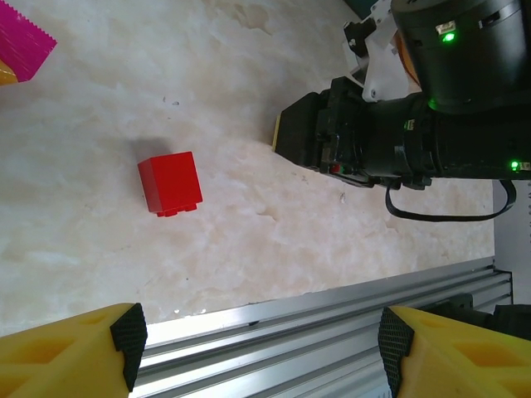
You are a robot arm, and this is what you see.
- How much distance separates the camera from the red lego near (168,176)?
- 22.9 cm
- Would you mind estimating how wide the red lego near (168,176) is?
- 4.1 cm
